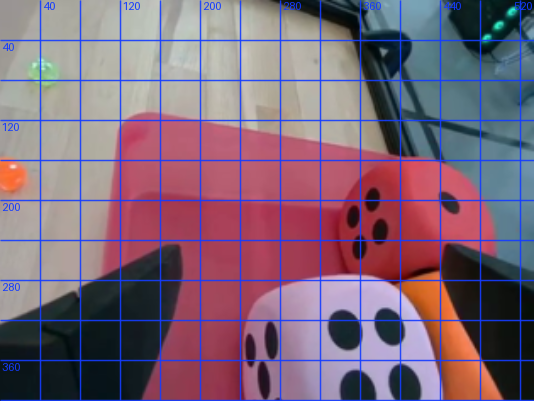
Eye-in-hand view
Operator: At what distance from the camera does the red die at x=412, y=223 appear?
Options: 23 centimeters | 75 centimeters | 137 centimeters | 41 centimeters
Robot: 23 centimeters
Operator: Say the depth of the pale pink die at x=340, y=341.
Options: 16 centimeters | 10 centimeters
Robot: 16 centimeters
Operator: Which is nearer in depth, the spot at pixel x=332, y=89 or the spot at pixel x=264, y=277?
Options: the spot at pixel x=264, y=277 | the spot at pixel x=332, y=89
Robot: the spot at pixel x=264, y=277
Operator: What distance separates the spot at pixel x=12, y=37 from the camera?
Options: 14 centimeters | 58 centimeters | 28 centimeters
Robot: 28 centimeters
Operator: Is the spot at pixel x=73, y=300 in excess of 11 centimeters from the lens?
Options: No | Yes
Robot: No
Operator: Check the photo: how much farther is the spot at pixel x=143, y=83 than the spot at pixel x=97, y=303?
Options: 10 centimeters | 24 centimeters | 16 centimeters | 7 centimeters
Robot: 24 centimeters
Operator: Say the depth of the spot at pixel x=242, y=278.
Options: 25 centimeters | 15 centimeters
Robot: 25 centimeters
